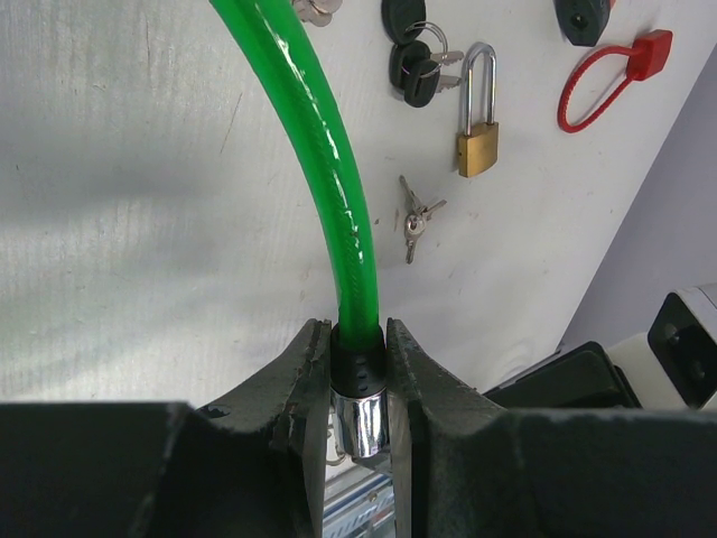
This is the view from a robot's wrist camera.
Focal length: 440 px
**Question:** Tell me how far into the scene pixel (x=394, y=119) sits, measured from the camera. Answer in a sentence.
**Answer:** The depth at pixel (x=394, y=119) is 22 cm.

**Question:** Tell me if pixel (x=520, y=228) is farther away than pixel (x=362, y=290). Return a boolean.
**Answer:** true

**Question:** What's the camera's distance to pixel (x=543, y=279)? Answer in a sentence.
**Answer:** The picture puts pixel (x=543, y=279) at a depth of 49 cm.

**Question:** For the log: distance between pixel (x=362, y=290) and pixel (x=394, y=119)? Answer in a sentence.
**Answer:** The vector from pixel (x=362, y=290) to pixel (x=394, y=119) has a length of 13 cm.

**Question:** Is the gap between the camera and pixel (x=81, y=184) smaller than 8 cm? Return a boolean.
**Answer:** false

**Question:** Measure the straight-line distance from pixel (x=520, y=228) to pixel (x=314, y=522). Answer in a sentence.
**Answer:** As the crow flies, pixel (x=520, y=228) to pixel (x=314, y=522) is 35 cm.

